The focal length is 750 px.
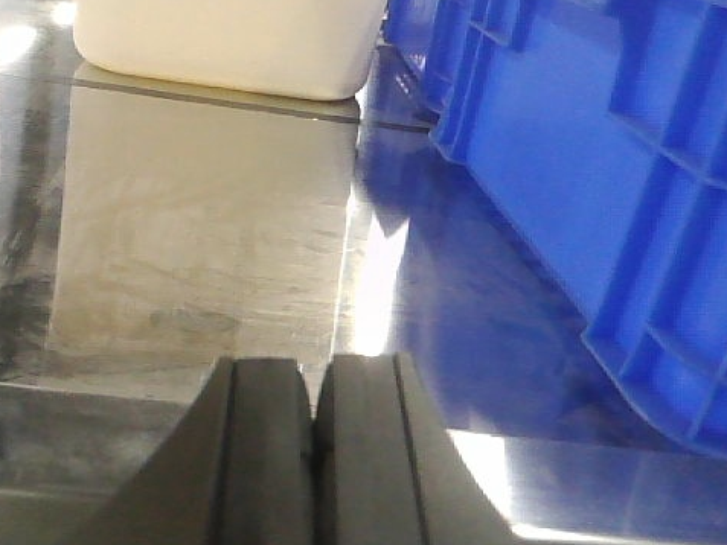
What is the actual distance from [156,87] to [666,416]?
1.290 feet

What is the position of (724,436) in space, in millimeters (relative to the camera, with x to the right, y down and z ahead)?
(115, 52, 256)

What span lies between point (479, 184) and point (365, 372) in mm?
351

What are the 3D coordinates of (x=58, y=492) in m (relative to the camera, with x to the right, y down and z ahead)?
(-0.076, 0.055, 0.190)

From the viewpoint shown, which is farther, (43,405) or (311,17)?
(311,17)

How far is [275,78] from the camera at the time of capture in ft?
1.752

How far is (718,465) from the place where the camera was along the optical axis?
0.800 ft

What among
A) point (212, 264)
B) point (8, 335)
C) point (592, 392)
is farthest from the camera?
point (212, 264)

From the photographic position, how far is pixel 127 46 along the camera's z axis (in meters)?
0.508

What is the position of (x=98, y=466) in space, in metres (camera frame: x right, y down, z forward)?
(-0.070, 0.051, 0.200)

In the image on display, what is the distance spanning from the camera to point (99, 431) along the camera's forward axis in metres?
0.211

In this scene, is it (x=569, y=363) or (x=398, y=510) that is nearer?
(x=398, y=510)

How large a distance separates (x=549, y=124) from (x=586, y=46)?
0.043 m

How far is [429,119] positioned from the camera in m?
0.563

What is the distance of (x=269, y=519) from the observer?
0.078 m

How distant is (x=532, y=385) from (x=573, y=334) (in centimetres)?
4.7

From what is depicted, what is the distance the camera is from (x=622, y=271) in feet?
0.931

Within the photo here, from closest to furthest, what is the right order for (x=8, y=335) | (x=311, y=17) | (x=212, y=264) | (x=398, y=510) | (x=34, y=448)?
(x=398, y=510) → (x=34, y=448) → (x=8, y=335) → (x=212, y=264) → (x=311, y=17)

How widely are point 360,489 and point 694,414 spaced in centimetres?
20.5

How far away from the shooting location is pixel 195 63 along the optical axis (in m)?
0.520

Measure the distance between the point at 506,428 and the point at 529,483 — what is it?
1.57 inches

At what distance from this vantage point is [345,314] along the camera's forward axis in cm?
29.7

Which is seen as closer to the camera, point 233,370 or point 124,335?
point 233,370
